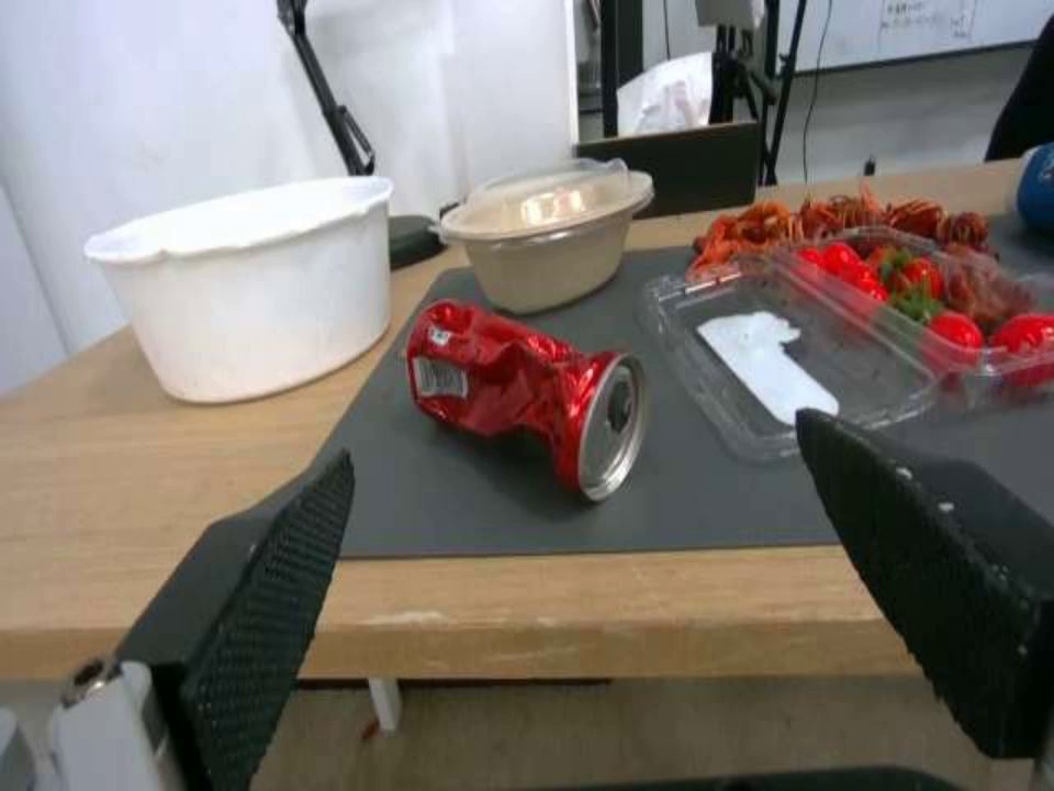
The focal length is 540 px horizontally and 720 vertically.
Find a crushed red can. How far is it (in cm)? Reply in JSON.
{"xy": [489, 375], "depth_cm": 26.5}
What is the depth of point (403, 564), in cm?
22.7
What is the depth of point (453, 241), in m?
0.405
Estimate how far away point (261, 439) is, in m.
0.339
